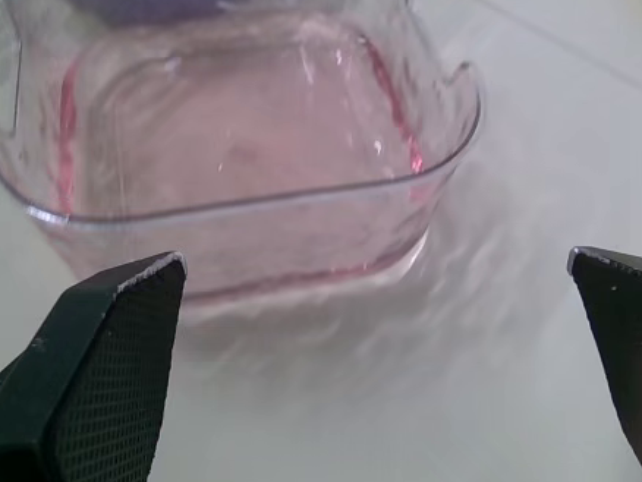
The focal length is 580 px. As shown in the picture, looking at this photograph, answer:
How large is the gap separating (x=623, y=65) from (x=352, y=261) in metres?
0.19

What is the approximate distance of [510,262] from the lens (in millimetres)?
234

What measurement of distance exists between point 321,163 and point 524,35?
144 mm

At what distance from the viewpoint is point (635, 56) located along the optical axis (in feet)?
0.99

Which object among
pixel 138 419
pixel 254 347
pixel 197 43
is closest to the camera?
pixel 138 419

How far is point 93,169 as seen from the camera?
0.25m

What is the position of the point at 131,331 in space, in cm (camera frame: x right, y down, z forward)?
(-2.5, 1.2, 7.7)

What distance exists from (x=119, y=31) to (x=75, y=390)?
239 mm

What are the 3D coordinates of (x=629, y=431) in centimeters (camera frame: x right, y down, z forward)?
(4.6, 2.8, 8.4)

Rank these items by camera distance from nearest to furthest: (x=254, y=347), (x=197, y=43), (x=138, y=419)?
(x=138, y=419)
(x=254, y=347)
(x=197, y=43)

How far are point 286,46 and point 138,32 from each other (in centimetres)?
7.1

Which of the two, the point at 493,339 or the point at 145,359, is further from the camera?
the point at 493,339

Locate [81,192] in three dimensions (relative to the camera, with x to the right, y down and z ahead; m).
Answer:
(-0.100, -0.020, 0.241)

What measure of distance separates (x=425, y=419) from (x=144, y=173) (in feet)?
0.49

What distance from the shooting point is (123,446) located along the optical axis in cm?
7.3

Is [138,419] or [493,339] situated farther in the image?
[493,339]

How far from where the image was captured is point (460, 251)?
237 mm

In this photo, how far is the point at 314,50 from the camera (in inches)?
11.25

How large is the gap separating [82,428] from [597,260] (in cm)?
8.0

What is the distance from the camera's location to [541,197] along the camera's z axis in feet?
0.82

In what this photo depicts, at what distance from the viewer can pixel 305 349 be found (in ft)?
0.71

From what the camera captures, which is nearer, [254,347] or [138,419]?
[138,419]

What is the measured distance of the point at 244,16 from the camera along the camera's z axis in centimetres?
27.6
